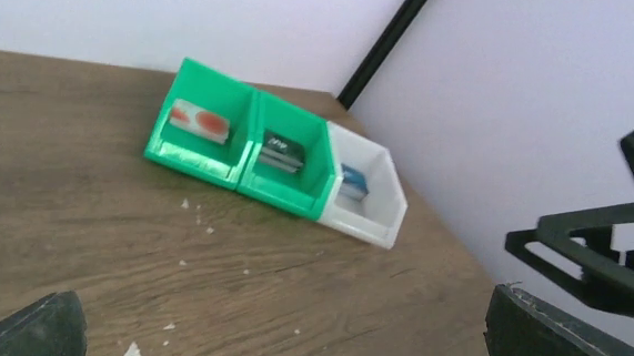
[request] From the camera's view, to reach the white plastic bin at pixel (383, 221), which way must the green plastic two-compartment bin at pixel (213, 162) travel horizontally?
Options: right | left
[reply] right
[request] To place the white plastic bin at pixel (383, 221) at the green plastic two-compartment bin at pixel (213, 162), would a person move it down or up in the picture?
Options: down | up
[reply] up
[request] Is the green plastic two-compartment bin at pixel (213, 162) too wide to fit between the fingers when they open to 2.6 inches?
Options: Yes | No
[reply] Yes
